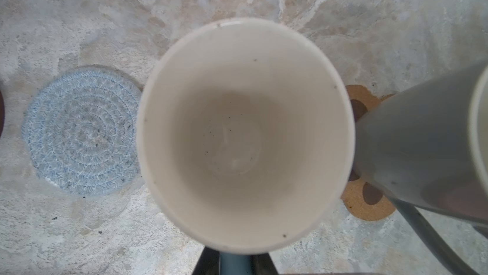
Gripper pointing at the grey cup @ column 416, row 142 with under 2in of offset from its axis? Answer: No.
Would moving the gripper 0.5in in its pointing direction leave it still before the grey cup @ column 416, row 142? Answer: Yes.
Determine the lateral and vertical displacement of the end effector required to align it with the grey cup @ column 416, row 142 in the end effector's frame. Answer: 3.9in to the right; 1.4in up.
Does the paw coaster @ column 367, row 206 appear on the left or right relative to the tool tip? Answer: right
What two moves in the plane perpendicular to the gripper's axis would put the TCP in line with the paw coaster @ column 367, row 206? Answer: 4.9in to the right; 2.1in down.
